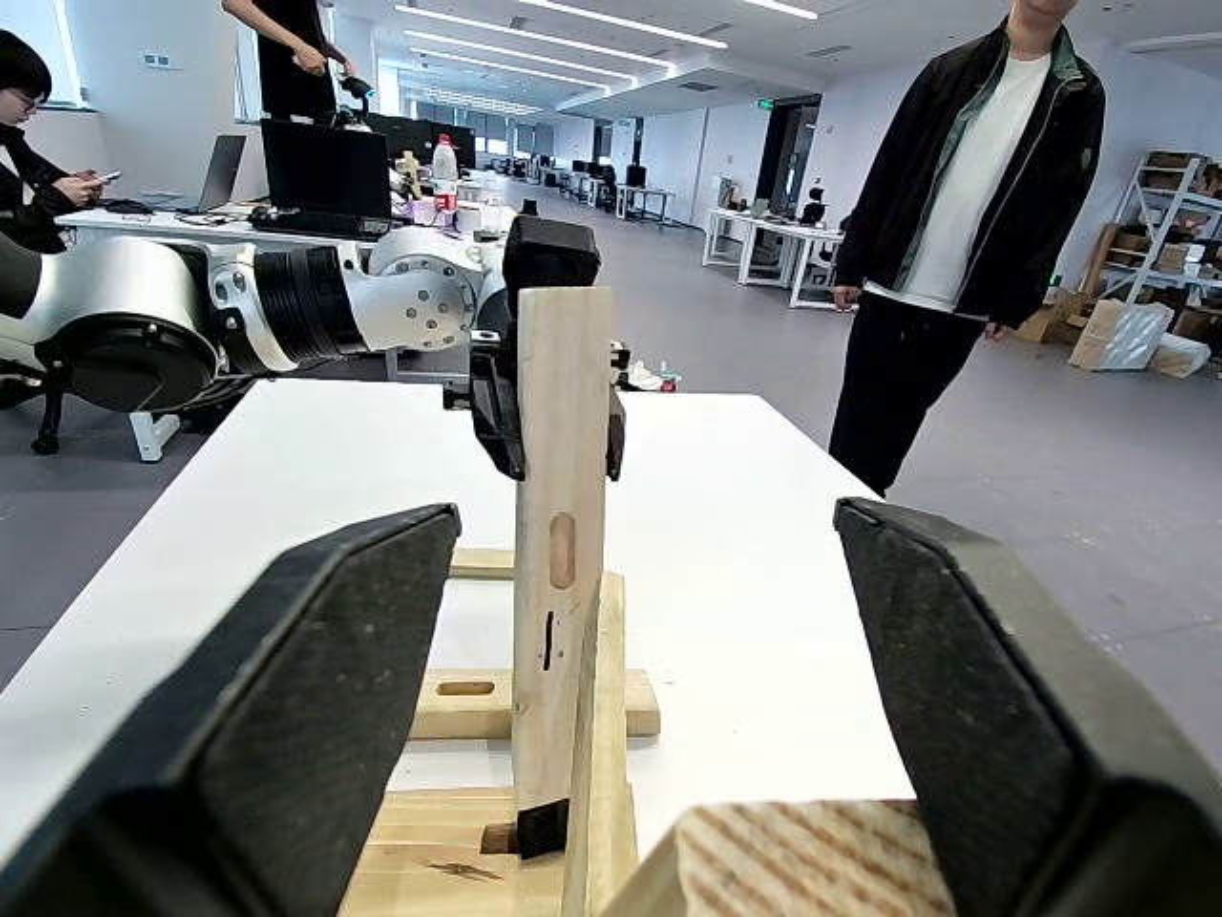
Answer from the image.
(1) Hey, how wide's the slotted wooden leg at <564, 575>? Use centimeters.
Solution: Just about 3.7 centimeters.
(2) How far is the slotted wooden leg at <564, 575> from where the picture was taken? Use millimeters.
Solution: 245 millimeters.
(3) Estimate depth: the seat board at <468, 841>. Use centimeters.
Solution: 25.3 centimeters.
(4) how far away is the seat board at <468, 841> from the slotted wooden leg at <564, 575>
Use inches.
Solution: Best guess: 4.9 inches.
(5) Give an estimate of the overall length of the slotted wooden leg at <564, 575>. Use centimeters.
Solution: Maybe 23.8 centimeters.
